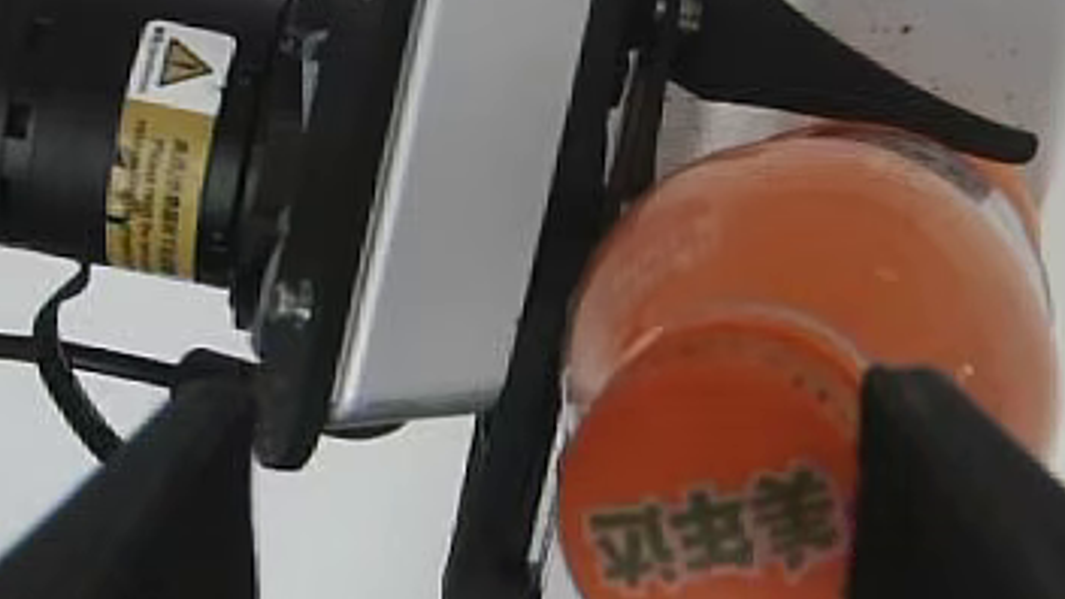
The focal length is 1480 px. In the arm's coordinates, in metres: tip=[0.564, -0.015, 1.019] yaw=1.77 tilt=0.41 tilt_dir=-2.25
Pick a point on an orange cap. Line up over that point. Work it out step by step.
Orange cap: pixel (709, 473)
Spot straight below the gripper: (585, 454)
Offset right in the picture ~ 0.011 m
Offset up in the picture ~ -0.001 m
Picture right, in the arm's axes = (cos(yaw), sin(yaw)) = (cos(1.77), sin(1.77)) = (-0.198, 0.980)
Picture up, in the arm's axes = (-sin(yaw), cos(yaw)) = (-0.980, -0.198)
Move = offset right * picture right + offset up * picture up = 0.011 * (-0.198, 0.980) + (-0.001) * (-0.980, -0.198) = (-0.001, 0.011) m
New position = tip + move = (0.564, -0.015) + (-0.001, 0.011) = (0.563, -0.004) m
Distance to move = sqrt((-0.001)**2 + 0.011**2) = 0.011 m
Lined up before moving (within 0.02 m)? 0.011 < 0.02, so yes
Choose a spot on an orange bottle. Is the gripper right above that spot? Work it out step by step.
Orange bottle: pixel (812, 258)
Spot straight below the gripper: (585, 454)
Offset right in the picture ~ 0.016 m
Offset up in the picture ~ 0.011 m
Picture right, in the arm's axes = (cos(yaw), sin(yaw)) = (cos(1.77), sin(1.77)) = (-0.198, 0.980)
Picture up, in the arm's axes = (-sin(yaw), cos(yaw)) = (-0.980, -0.198)
Move = offset right * picture right + offset up * picture up = 0.016 * (-0.198, 0.980) + 0.011 * (-0.980, -0.198) = (-0.014, 0.014) m
New position = tip + move = (0.564, -0.015) + (-0.014, 0.014) = (0.550, -0.001) m
Distance to move = sqrt((-0.014)**2 + 0.014**2) = 0.01980 m
Lined up (within 0.02 m)? 0.01980 < 0.02, so yes
